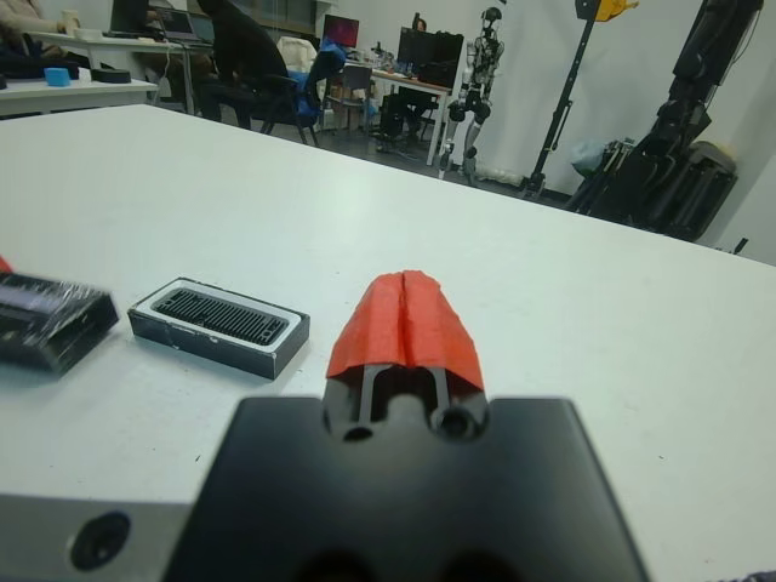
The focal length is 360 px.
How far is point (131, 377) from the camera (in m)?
0.215
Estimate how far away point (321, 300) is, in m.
0.312
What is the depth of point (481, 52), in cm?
261.2
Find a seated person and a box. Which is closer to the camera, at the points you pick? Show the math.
Seated person: at (243, 55), depth ≈ 216.8 cm
Box: at (200, 340), depth ≈ 22.9 cm
Comparison: 22.9 < 216.8
Answer: box
